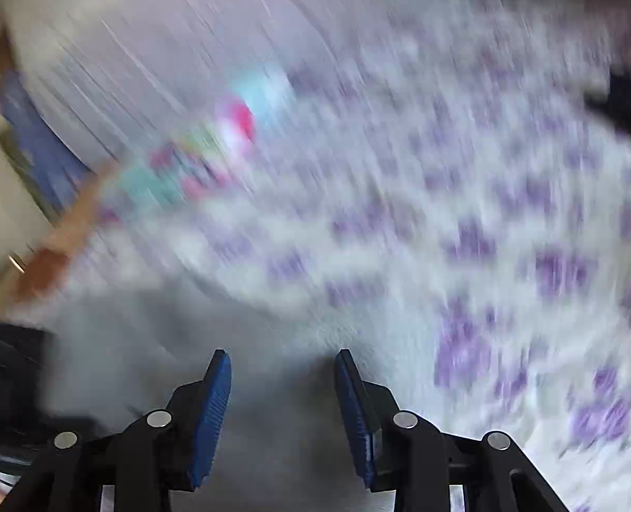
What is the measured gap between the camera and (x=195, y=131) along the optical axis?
541 mm

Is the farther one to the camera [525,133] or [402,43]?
[402,43]

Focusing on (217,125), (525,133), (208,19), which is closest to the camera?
(525,133)

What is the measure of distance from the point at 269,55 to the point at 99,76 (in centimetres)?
57.9

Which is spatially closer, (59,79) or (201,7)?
(201,7)

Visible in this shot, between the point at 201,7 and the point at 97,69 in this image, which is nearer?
the point at 201,7

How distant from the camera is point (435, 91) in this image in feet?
1.656

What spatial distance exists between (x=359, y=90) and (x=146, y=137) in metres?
0.741

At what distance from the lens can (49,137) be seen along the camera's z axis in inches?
41.69

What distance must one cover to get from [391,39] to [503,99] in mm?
320

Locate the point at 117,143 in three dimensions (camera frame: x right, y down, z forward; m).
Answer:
(-0.700, -0.423, 0.959)

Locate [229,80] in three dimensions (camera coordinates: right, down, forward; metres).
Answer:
(-0.229, -0.497, 0.790)

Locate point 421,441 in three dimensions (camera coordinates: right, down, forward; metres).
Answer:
(0.031, 0.050, 0.075)

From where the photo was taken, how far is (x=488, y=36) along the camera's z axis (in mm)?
468

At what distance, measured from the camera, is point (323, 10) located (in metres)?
0.620

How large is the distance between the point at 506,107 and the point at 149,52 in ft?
2.987

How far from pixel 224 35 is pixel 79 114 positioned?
0.635 metres

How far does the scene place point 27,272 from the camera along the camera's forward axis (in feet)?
1.992

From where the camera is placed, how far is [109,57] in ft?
2.353

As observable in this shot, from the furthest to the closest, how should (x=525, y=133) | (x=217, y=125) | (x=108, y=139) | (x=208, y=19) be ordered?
(x=108, y=139)
(x=208, y=19)
(x=217, y=125)
(x=525, y=133)

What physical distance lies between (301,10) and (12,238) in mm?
1677

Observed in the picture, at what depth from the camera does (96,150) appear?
3.213 feet

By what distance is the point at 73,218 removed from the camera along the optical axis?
0.724m
